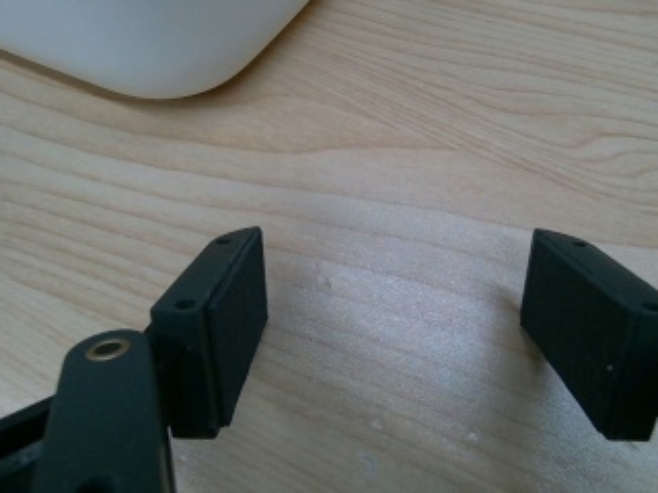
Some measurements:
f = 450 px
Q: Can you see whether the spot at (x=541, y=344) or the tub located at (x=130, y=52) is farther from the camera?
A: Of the spot at (x=541, y=344) and the tub located at (x=130, y=52), the one sitting further away is the tub located at (x=130, y=52).
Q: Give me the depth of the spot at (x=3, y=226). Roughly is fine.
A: The z-distance from the camera to the spot at (x=3, y=226) is 12 centimeters.
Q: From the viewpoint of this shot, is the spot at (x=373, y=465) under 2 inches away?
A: no
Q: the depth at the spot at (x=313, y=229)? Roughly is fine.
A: The camera is separated from the spot at (x=313, y=229) by 12 centimeters.
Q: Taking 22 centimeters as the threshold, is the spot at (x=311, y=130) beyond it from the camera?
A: no
